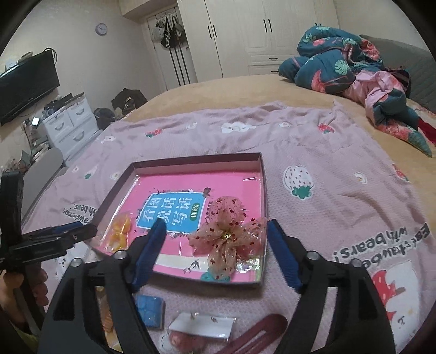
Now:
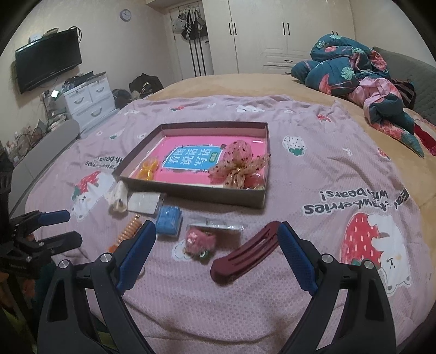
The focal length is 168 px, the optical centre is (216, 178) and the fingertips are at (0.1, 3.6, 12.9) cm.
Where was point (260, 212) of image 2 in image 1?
[257, 294]
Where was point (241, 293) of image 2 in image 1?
out of view
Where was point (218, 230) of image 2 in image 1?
[205, 337]
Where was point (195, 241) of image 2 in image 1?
[180, 345]
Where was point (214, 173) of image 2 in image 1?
[196, 242]
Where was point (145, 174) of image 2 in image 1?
[117, 238]
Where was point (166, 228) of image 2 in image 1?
[146, 324]
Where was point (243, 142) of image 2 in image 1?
[230, 198]
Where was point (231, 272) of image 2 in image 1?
out of view
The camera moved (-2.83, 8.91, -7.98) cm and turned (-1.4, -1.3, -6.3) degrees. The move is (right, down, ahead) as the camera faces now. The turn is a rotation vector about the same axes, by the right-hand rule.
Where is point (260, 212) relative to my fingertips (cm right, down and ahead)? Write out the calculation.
Same point in image 1: (257, 294)
Lens distortion: too large to triangulate
Depth: about 23.9 cm
Right of the camera: about 6.4 cm
Down from the camera: about 5.0 cm
Offset = (right, down, depth) - fingertips = (6.4, 5.0, 23.9) - (0.1, 3.6, 12.9) = (6.3, 1.4, 11.0) cm
Between the fingers? no
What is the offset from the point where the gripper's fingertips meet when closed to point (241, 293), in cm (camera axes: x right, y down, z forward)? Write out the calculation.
Same point in image 1: out of view, so can't triangulate
Depth: about 15.1 cm
Right of the camera: about 2.7 cm
Down from the camera: about 12.5 cm
Offset = (right, down, depth) - fingertips = (2.7, 12.5, 15.1) - (0.1, 3.6, 12.9) = (2.6, 8.9, 2.2) cm
Between the fingers? no
